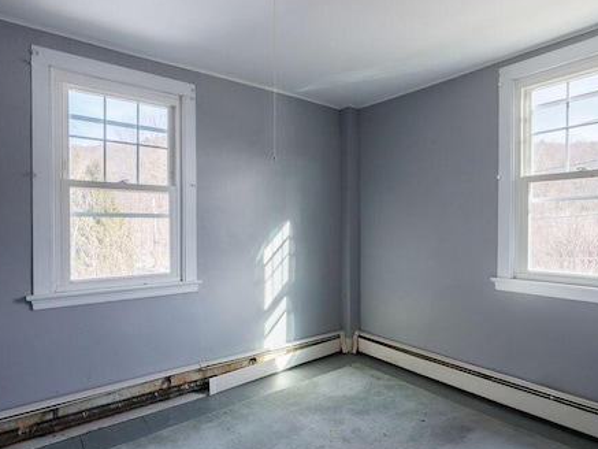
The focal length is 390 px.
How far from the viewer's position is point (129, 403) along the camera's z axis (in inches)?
108

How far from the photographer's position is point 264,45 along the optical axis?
8.91 feet

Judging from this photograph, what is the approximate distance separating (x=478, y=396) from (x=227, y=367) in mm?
1982

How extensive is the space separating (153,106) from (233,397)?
7.56 feet

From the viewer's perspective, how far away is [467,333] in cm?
307

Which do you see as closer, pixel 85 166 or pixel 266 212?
pixel 85 166

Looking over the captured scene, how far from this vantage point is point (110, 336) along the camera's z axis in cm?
271

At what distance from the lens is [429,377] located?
3.28 m

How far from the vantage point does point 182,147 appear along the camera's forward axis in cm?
303

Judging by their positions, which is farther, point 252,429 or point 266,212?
point 266,212

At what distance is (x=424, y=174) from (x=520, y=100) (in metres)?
0.90

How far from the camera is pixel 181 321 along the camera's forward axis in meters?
3.01

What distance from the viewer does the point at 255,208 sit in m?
3.44

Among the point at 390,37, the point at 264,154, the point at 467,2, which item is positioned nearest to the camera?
the point at 467,2

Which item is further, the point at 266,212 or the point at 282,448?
the point at 266,212

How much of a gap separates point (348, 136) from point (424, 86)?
906mm

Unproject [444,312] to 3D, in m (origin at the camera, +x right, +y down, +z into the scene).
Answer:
(1.23, 0.75, 3.24)

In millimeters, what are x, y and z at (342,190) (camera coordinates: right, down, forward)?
(461, -349, 4072)

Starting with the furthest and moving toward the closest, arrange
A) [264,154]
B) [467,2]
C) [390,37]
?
[264,154] > [390,37] > [467,2]

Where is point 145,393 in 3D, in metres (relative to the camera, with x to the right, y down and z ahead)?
(-1.11, 1.23, 2.82)

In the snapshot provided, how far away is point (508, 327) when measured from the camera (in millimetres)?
2806

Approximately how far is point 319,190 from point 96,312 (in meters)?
2.21

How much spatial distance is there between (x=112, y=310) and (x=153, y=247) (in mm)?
524
